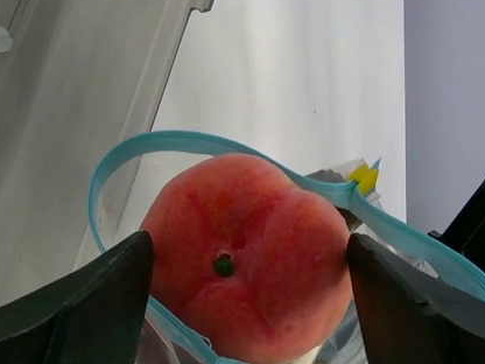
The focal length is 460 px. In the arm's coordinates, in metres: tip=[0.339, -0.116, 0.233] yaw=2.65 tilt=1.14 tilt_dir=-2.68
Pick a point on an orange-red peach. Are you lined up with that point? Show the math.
Orange-red peach: pixel (251, 254)
Going straight down, the gripper lands at: (252, 241)
Gap right in the picture ≈ -0.008 m
Gap up in the picture ≈ -0.003 m
Picture right, in the arm's axes = (cos(yaw), sin(yaw)) = (cos(2.65), sin(2.65)) = (-0.882, 0.472)
Picture up, in the arm's axes = (-sin(yaw), cos(yaw)) = (-0.472, -0.882)
Move = gap right × picture right + gap up × picture up = -0.008 × (-0.882, 0.472) + (-0.003) × (-0.472, -0.882) = (0.008, -0.001) m
New position = tip + move = (0.339, -0.116) + (0.008, -0.001) = (0.347, -0.117) m
Length of the move = √(0.008² + (-0.001)²) = 0.008 m
Lined up (within 0.02 m)? 0.008 < 0.02, so yes
